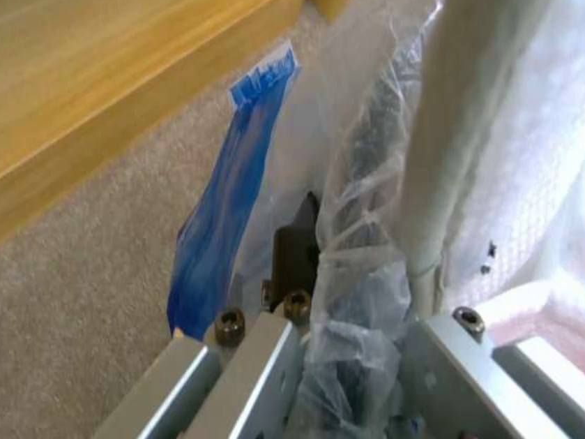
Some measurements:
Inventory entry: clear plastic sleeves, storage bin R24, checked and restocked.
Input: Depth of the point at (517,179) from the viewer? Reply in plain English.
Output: Its depth is about 93 mm.
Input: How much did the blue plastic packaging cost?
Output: Can't tell from the photo.
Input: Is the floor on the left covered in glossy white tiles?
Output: No, it's brownish carpet.
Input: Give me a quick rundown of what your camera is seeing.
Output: Metal gripper parts with dark bolts reach in from the bottom edge, close to some crinkled clear plastic and a strip of shiny blue plastic. A pale, fabric-like item fills the right side, while brownish carpet and a wooden edge are on the left.
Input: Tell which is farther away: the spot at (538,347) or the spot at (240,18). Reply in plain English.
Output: The spot at (240,18) is the more distant one.
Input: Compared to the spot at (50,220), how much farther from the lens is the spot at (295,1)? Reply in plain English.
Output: 203 mm behind.
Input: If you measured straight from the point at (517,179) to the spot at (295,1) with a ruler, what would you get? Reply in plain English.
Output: Somewhere around 577 mm.
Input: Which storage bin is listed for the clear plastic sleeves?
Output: The clear plastic sleeves are listed in storage bin R24.
